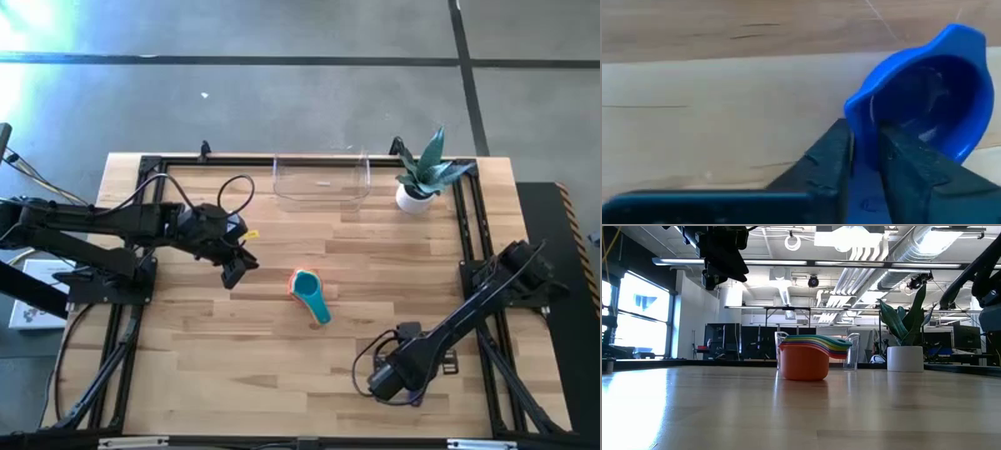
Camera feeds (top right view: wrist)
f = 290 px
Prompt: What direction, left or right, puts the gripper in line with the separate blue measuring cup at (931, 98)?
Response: right

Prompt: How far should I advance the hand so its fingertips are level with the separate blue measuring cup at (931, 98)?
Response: 1.3 centimetres

